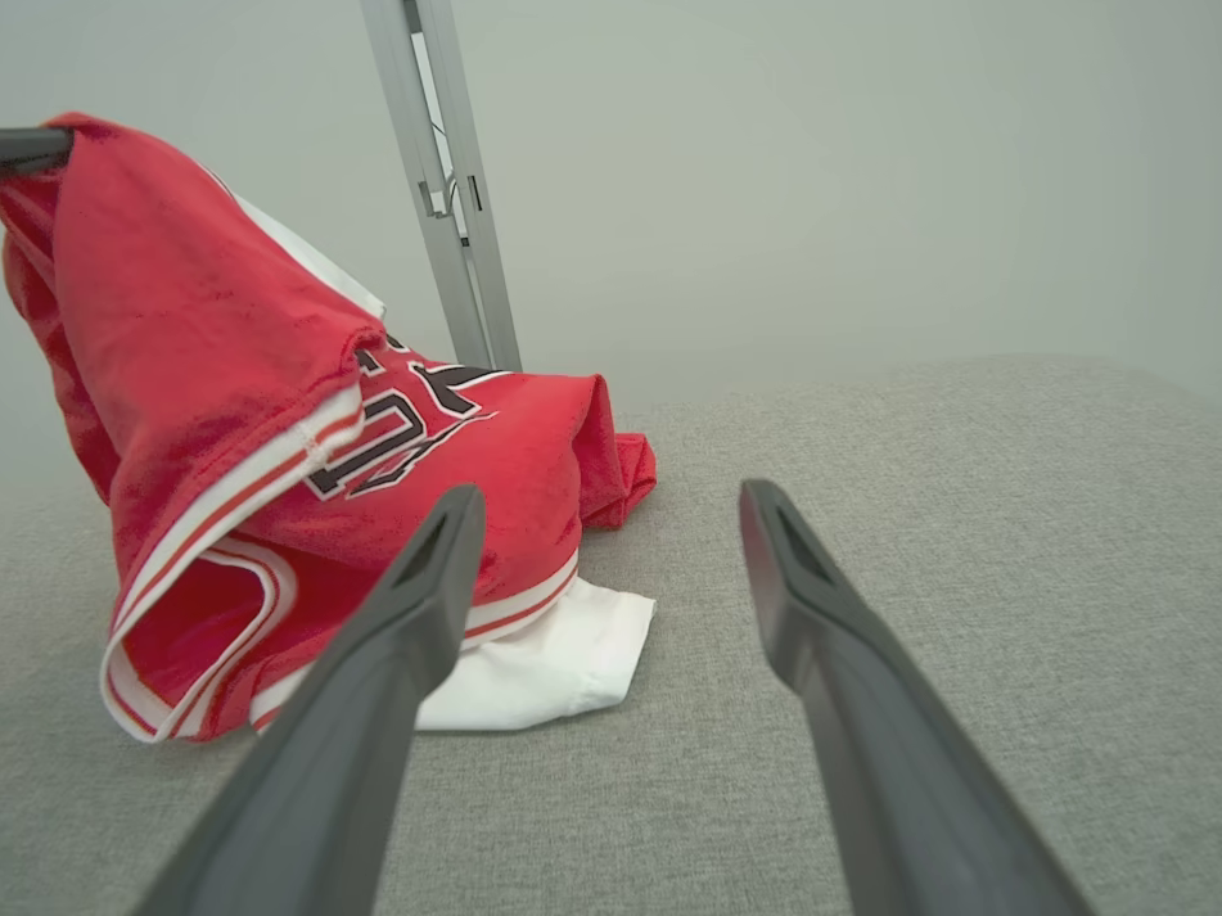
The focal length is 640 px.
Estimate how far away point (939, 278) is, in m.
0.70
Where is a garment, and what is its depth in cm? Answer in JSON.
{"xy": [276, 436], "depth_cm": 19.6}
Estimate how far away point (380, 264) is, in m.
0.71
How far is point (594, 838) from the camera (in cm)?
19.4
